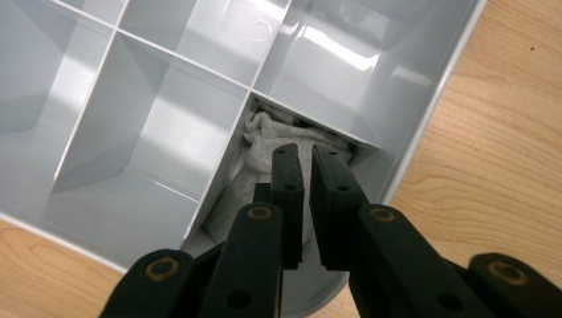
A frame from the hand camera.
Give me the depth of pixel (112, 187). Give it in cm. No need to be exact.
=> 15
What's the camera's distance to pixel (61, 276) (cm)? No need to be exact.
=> 18
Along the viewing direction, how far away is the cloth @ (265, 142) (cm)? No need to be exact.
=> 13
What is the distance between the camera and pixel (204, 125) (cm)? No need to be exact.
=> 17
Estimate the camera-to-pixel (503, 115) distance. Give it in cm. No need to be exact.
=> 17
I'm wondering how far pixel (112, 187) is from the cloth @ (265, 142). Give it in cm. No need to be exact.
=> 9
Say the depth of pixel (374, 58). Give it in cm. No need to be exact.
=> 17
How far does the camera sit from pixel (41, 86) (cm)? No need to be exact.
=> 17
